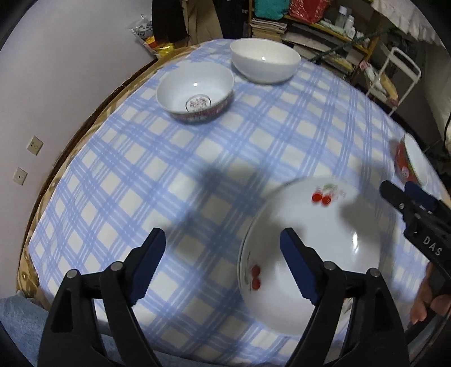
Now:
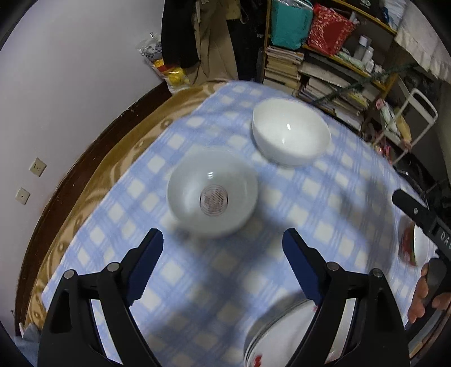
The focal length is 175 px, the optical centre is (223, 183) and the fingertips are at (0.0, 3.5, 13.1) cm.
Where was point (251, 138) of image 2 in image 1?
[232, 68]
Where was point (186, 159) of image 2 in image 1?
[173, 72]
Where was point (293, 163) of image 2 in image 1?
[271, 80]
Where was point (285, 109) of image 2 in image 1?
[263, 45]
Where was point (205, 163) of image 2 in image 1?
[190, 75]
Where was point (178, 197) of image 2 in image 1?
[166, 103]
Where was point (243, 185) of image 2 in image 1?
[225, 89]
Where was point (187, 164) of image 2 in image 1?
[175, 75]
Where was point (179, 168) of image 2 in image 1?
[166, 80]
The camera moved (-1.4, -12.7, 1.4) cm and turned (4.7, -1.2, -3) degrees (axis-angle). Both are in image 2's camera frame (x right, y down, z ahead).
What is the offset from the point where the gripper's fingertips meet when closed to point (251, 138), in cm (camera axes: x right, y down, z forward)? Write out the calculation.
Same point in image 1: (232, 68)
Lens distortion: too large to triangulate
Depth by eye ≈ 30.2 cm
Right of the camera ≈ 5.0 cm
Down from the camera ≈ -7.9 cm
From the fingertips = (right, down, depth) - fingertips = (5.0, -7.9, 30.2) - (0.0, 3.5, 13.1) = (5.0, -11.4, 17.1) cm
Would the fingertips close on that exact spot? no
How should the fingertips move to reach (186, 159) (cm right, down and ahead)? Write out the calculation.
Same point in image 1: (173, 72)
Lens distortion: too large to triangulate
Depth by eye ≈ 22.4 cm
Right of the camera = (x - centre x) * depth / focal length = (186 - 223) * 22.4 / 175 = -4.7 cm
Down from the camera = (y - centre y) * depth / focal length = (159 - 183) * 22.4 / 175 = -3.1 cm
From the fingertips = (right, down, depth) - fingertips = (-4.7, -3.1, 22.4) - (0.0, 3.5, 13.1) = (-4.7, -6.6, 9.3) cm
Would the fingertips close on that exact spot? no
